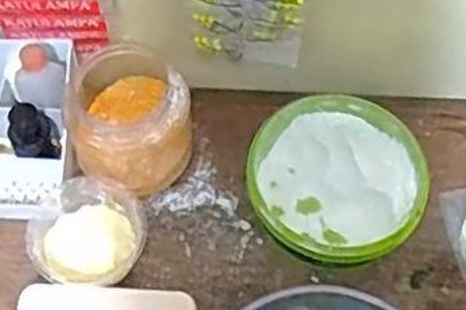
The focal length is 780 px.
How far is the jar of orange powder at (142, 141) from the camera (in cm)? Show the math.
Edges: (133, 43), (134, 194)
Physical span ~ 14.3 cm
Apparent span = sqrt((134 - 133)**2 + (194 - 43)**2) = 151 px
Distance = focal length * physical span / apparent span = 780 * 14.3 / 151 = 73.9 cm
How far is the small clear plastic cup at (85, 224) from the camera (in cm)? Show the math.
Edges: (25, 232), (146, 232)
Physical span ~ 10.9 cm
Apparent span = 146 - 25 = 121 px
Distance = focal length * physical span / apparent span = 780 * 10.9 / 121 = 70.3 cm
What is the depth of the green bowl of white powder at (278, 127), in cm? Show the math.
Edges: (245, 179), (430, 179)
Physical span ~ 17.0 cm
Apparent span = 430 - 245 = 185 px
Distance = focal length * physical span / apparent span = 780 * 17.0 / 185 = 71.7 cm
